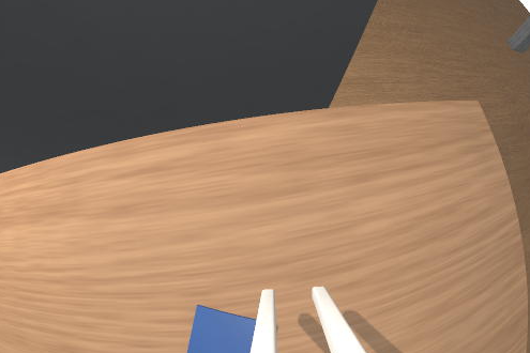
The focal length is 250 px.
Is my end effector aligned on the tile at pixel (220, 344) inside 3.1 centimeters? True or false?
False
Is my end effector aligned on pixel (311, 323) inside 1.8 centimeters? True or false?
False
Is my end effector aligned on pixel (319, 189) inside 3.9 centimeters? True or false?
False
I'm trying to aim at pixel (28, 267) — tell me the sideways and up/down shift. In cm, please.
About 20 centimeters to the left and 1 centimeter down.
